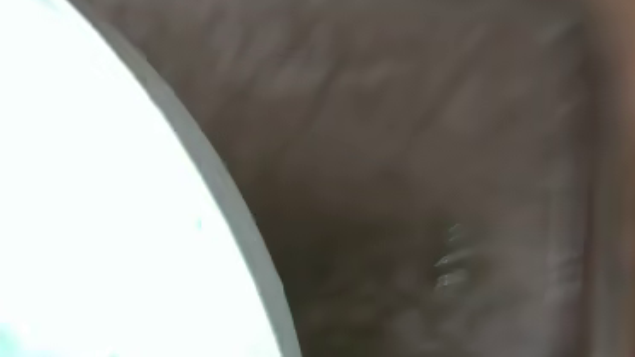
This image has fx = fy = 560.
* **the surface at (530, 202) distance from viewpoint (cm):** 22
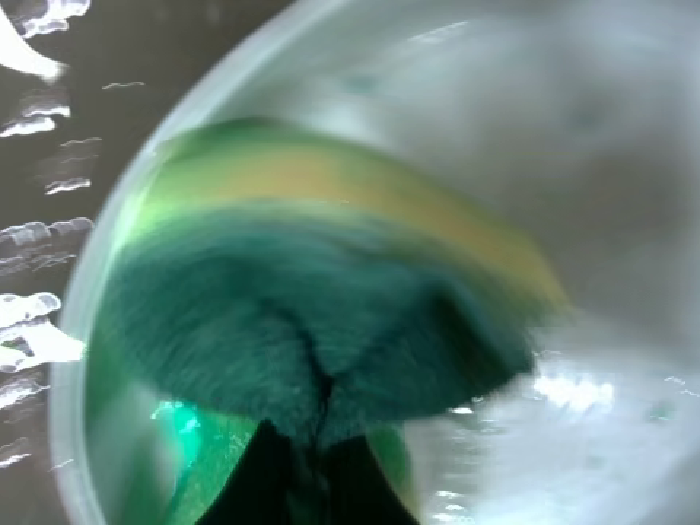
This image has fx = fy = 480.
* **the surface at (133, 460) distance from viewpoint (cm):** 11
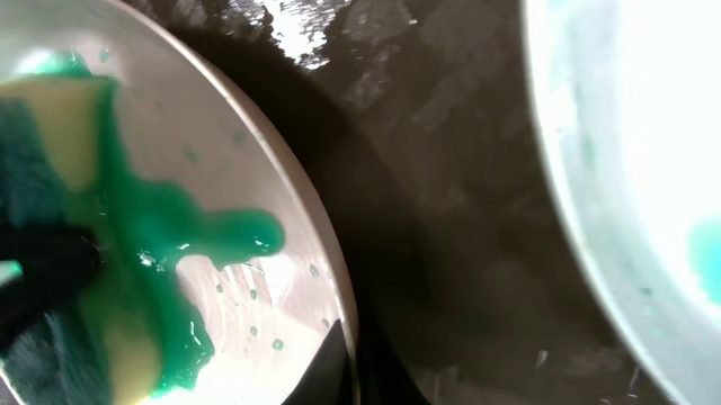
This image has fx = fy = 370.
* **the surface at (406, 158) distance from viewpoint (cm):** 8
